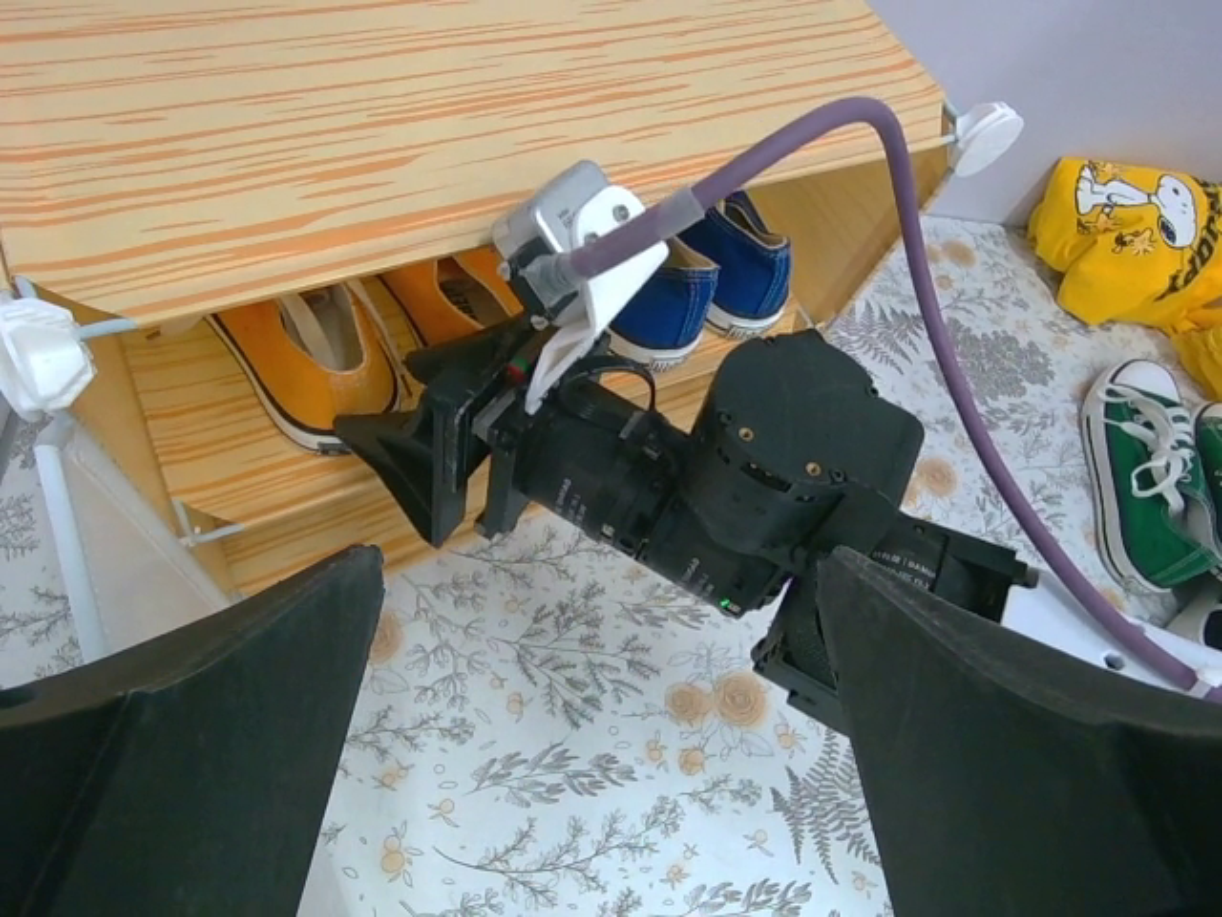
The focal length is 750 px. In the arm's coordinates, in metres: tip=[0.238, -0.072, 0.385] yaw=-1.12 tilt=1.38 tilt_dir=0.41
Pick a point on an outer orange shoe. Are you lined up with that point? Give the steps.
Outer orange shoe: at (316, 354)
Where the gripper would land, going straight down: (476, 772)
Offset right in the image ≈ -0.104 m
Offset up in the image ≈ 0.164 m
Image right, in the arm's axes = (cos(yaw), sin(yaw)) = (cos(-1.12), sin(-1.12)) = (0.436, -0.900)
Image up, in the arm's axes = (-sin(yaw), cos(yaw)) = (0.900, 0.436)
Move = offset right * image right + offset up * image up = -0.104 * (0.436, -0.900) + 0.164 * (0.900, 0.436) = (0.102, 0.165) m
Target = tip + move = (0.238, -0.072) + (0.102, 0.165) = (0.340, 0.093) m
Length of the move = sqrt(0.102^2 + 0.165^2) = 0.194 m
Lined up (within 0.02 m)? 0.194 >= 0.02, so no
